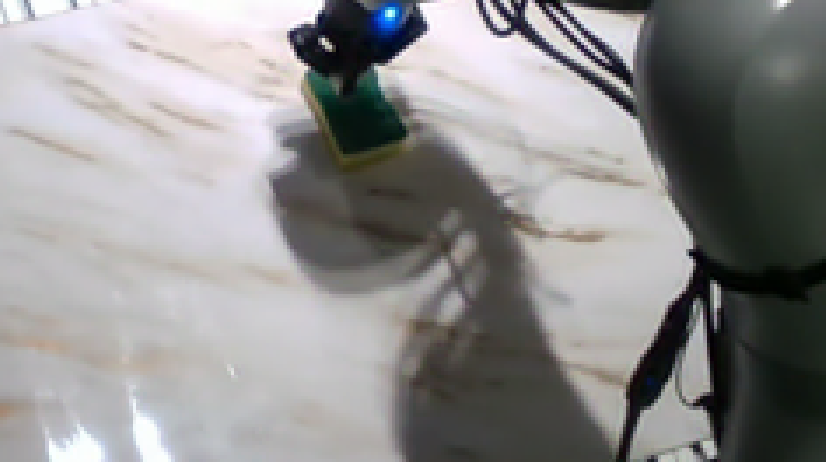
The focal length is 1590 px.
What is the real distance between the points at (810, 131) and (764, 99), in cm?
3.1
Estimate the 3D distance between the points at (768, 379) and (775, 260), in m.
0.10
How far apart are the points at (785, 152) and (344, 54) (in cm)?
61.7
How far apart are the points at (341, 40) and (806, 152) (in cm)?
61.4
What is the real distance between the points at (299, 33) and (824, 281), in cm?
60.9
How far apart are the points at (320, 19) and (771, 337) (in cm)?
56.9
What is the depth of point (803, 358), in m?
0.89
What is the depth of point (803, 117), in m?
0.79
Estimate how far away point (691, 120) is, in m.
0.81
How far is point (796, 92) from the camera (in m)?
0.79
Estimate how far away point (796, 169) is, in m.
0.81
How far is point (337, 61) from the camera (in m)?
1.40
